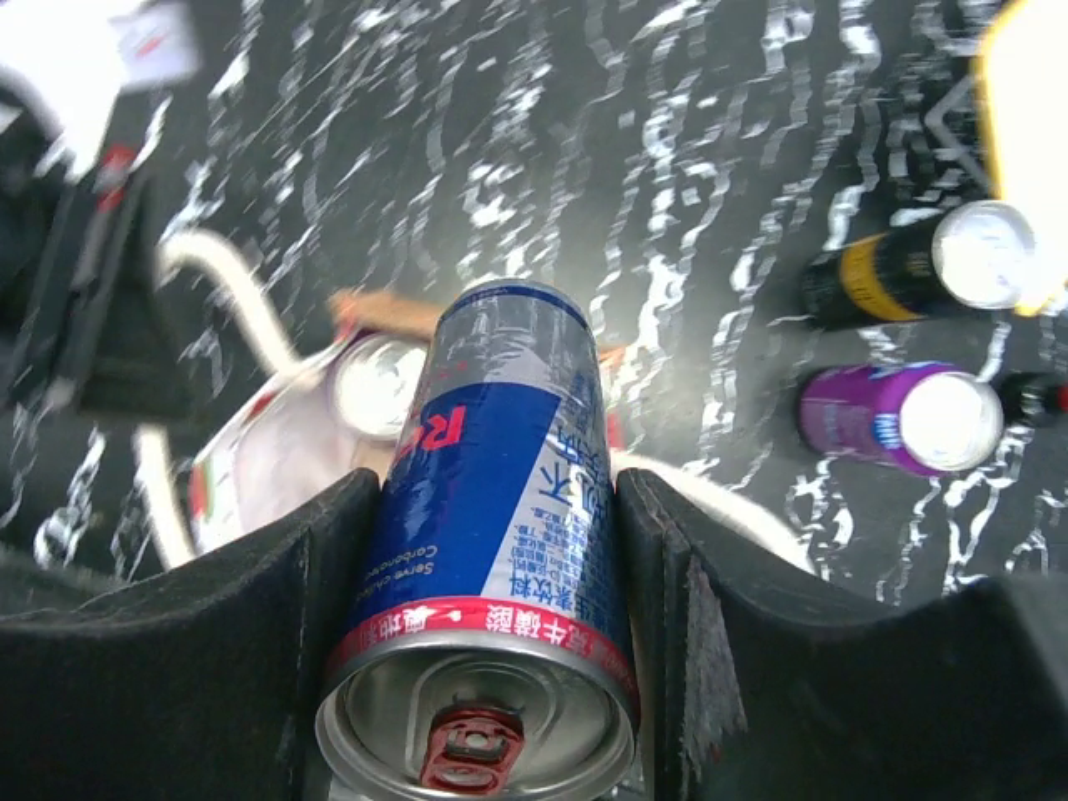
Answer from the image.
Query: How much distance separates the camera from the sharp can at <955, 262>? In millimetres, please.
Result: 322 millimetres
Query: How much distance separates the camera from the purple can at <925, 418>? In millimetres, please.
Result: 353 millimetres
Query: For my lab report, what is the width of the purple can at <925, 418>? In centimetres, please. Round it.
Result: 6 centimetres
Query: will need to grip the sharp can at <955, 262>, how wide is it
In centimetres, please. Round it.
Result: 5 centimetres
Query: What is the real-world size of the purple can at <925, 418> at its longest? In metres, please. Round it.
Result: 0.12 metres
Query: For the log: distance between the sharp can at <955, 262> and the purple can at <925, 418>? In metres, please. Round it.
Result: 0.08 metres
